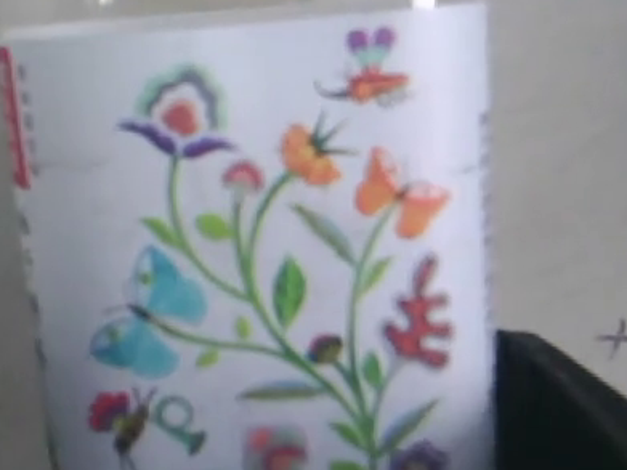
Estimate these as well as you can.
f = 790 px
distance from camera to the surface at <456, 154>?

92 millimetres

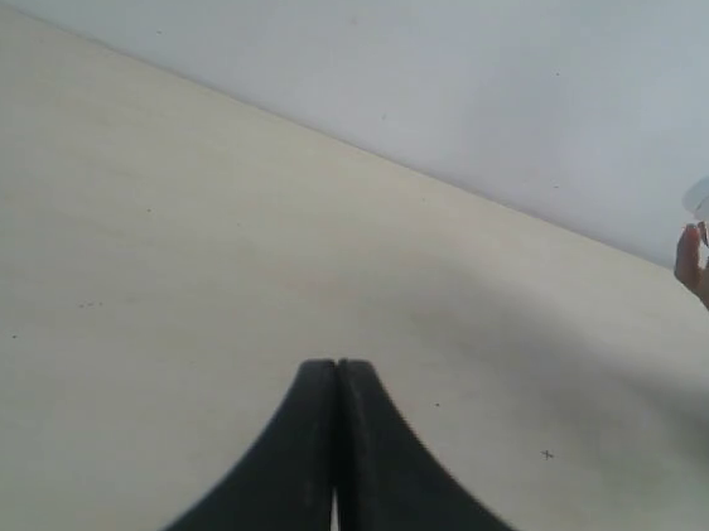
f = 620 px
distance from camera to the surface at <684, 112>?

737 millimetres

